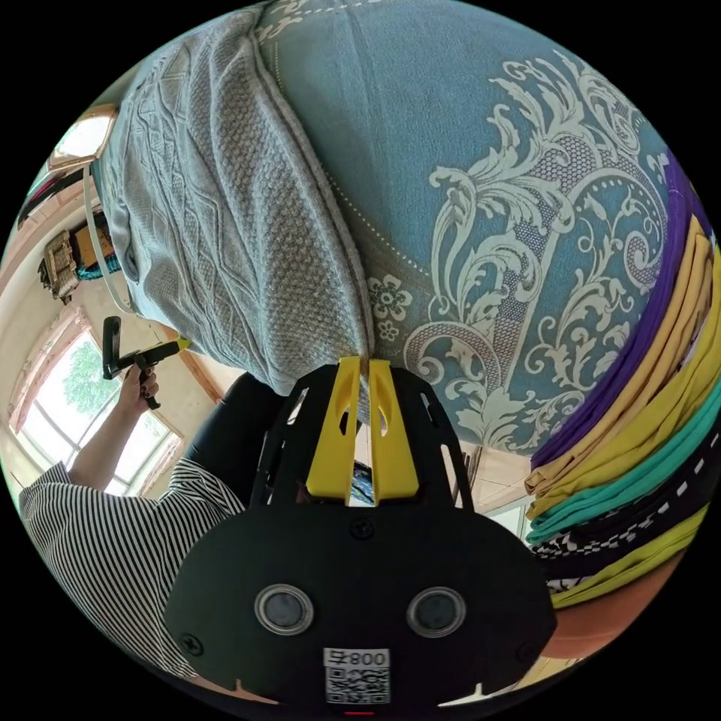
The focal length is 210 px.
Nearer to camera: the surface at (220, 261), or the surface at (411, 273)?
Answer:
surface at (411, 273)
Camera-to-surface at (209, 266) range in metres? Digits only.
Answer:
0.288
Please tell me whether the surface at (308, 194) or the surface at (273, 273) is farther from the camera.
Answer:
surface at (273, 273)
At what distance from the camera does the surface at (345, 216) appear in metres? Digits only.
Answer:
0.179
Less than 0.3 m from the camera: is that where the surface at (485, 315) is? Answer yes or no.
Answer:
yes
